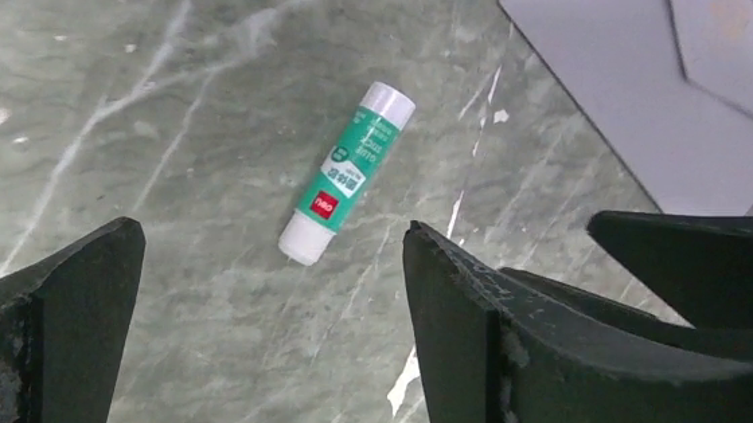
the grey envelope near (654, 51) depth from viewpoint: 29 centimeters
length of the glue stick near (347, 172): 8 centimeters
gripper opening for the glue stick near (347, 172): 2 centimeters
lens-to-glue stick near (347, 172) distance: 22 centimeters
